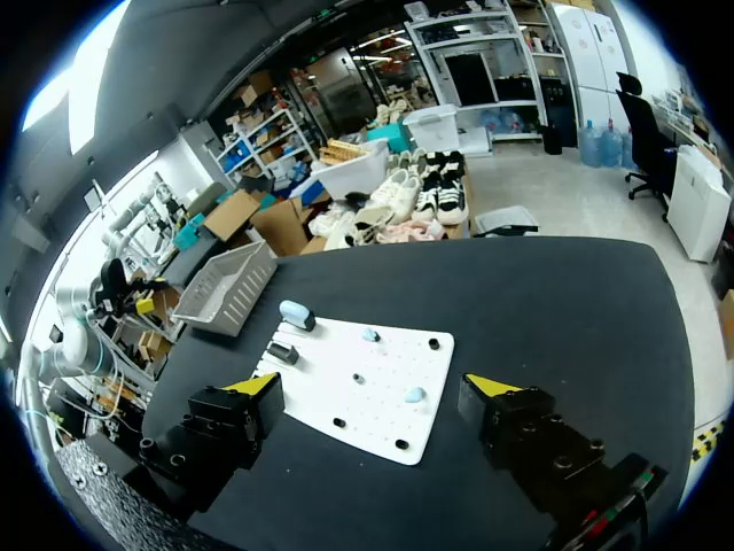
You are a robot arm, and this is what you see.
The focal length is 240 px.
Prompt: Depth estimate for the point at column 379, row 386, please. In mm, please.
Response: approx. 269 millimeters

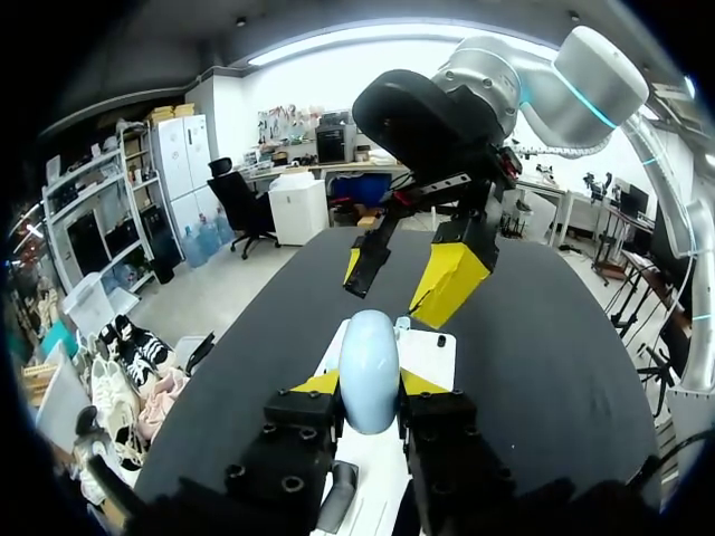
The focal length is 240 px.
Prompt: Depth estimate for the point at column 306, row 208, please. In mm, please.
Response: approx. 2040 millimeters

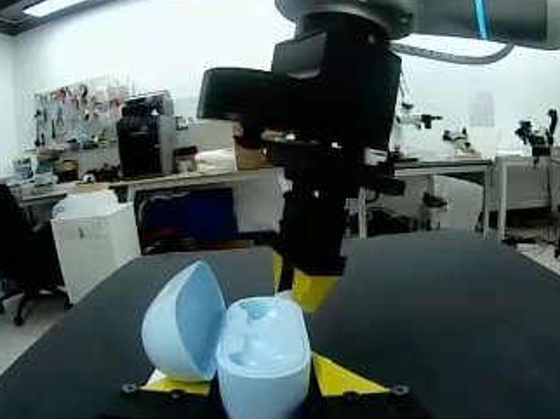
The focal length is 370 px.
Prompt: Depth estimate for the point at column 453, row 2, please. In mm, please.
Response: approx. 215 millimeters

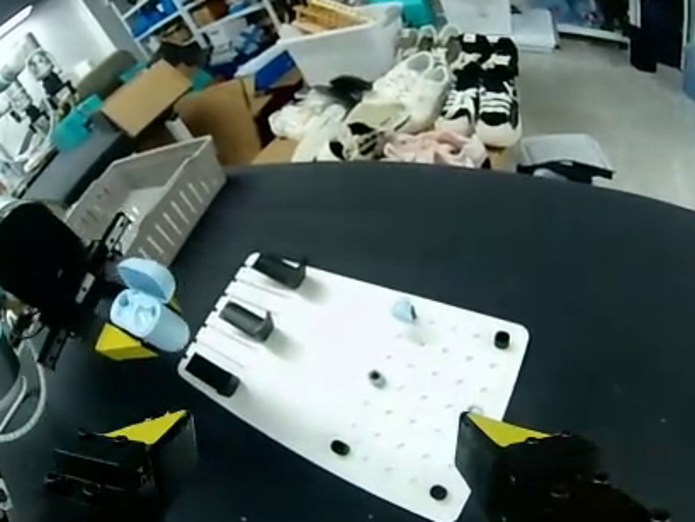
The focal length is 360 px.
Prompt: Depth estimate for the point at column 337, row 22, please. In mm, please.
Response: approx. 1096 millimeters

